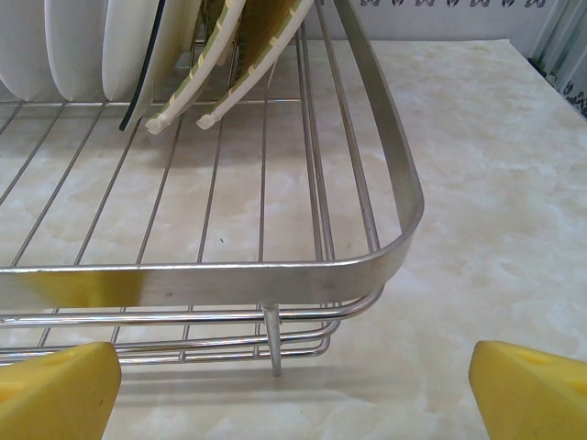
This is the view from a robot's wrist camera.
[request] Determine whether the spot at <309, 295> is located at a distance greater than 0.2 m from the camera.
A. Yes
B. No
[reply] B
[request] The spot at <415, 134> or the spot at <20, 209>: which one is nearer the camera?
A. the spot at <20, 209>
B. the spot at <415, 134>
[reply] A
[request] Does the spot at <44, 221> sit beyond the 0.14 m mark from the camera?
A. Yes
B. No
[reply] A
[request] Could you check if the spot at <560, 70> is closer to the camera than 0.7 m?
A. Yes
B. No
[reply] A
[request] How much distance separates the camera from the spot at <362, 145>?
A. 1.29 m
B. 0.28 m
C. 0.60 m
[reply] B
